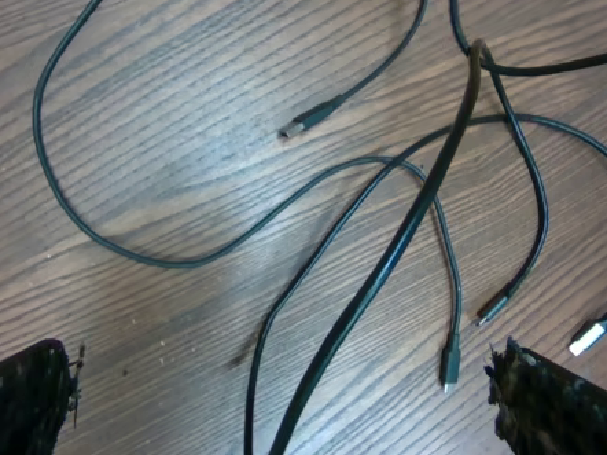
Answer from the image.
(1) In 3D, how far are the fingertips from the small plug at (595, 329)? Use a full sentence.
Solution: From the end effector fingertips to the small plug at (595, 329) it is 334 mm.
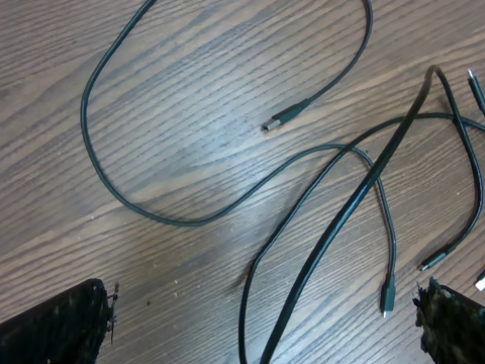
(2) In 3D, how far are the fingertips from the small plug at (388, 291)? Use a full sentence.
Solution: From the end effector fingertips to the small plug at (388, 291) it is 253 mm.
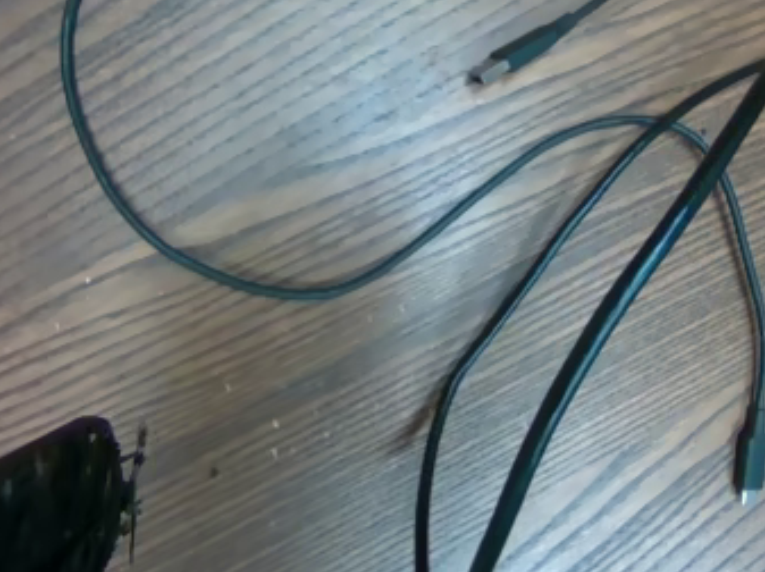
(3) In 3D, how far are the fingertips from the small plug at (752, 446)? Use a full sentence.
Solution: From the end effector fingertips to the small plug at (752, 446) it is 253 mm.
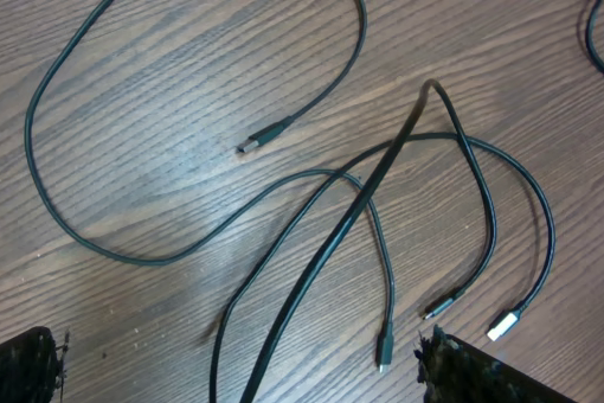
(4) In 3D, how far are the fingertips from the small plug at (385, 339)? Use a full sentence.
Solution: From the end effector fingertips to the small plug at (385, 339) it is 253 mm.
